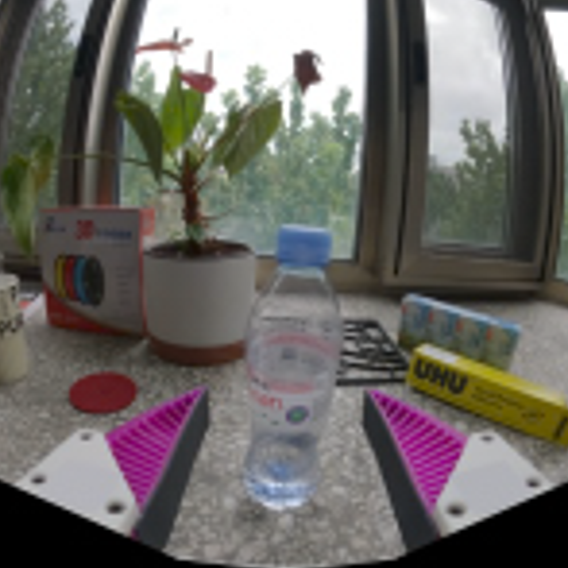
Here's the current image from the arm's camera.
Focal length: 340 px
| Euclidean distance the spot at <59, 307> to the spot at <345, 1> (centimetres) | 101.4 |
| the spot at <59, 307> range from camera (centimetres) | 49.8 |
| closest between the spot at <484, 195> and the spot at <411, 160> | spot at <411, 160> |
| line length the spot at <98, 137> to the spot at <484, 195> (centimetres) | 106.1 |
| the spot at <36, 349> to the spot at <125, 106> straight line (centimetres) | 39.1 |
